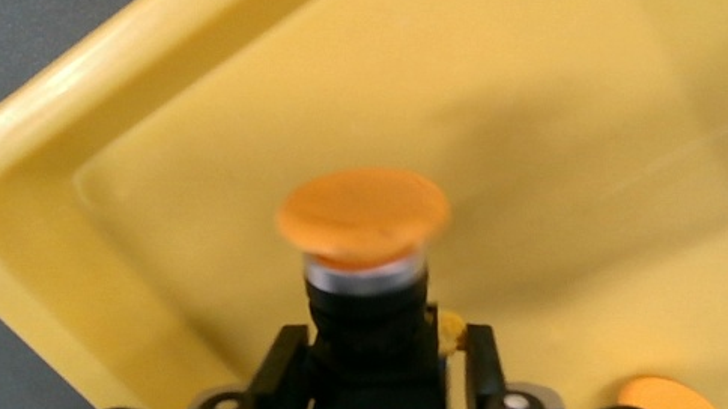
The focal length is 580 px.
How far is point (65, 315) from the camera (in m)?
0.176
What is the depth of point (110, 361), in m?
0.181
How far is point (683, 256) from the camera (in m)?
0.205
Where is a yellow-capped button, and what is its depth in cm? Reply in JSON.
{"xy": [363, 215], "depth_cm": 13.2}
